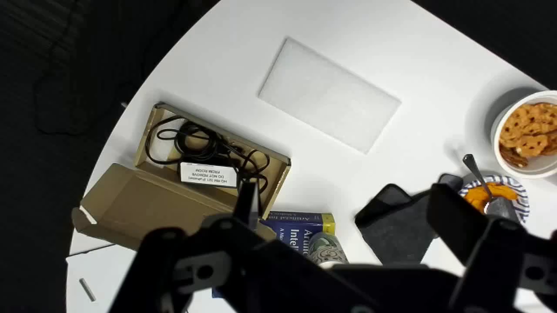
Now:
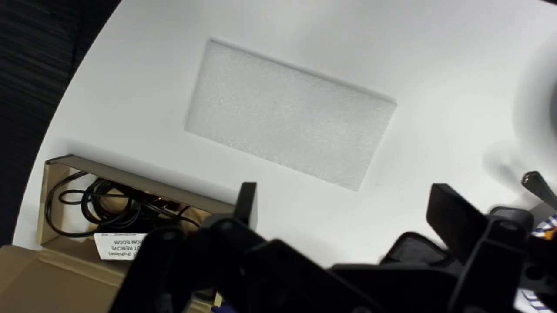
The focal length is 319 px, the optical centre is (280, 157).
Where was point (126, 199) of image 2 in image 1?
[206, 140]
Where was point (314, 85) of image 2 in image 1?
[353, 81]
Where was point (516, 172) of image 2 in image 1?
[460, 154]
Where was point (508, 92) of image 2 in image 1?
[465, 106]
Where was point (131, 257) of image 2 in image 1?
[205, 182]
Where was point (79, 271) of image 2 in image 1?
[166, 188]
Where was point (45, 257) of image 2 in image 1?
[140, 175]
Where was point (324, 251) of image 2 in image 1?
[336, 191]
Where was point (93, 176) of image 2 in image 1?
[183, 120]
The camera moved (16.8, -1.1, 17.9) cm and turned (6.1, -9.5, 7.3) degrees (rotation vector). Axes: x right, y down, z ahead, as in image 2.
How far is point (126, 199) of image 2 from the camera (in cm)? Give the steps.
Same point in image 1: (206, 140)
Lens distortion: small
Without the rotation = (206, 140) rotated by (-6.1, 9.5, -7.3) degrees = (261, 180)
Parallax in x = 261 − 126 = 135 px
Pixels from centre = 261 − 280 = -19 px
Depth = (focal length × move right − pixels from centre × move ahead) / parallax = (319 × 16.8 − (-19) × 17.9) / 135 = (5359.2 − (-340.1)) / 135 = 5699.3 / 135 = 42.2 cm
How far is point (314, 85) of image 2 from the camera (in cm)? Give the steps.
Same point in image 1: (353, 81)
Lens distortion: small
Without the rotation = (353, 81) rotated by (-6.1, 9.5, -7.3) degrees = (400, 101)
Parallax in x = 400 − 314 = 86 px
Pixels from centre = 400 − 280 = 120 px
Depth = (focal length × move right − pixels from centre × move ahead) / parallax = (319 × 16.8 − 120 × 17.9) / 86 = (5359.2 − 2148) / 86 = 3211.2 / 86 = 37.3 cm
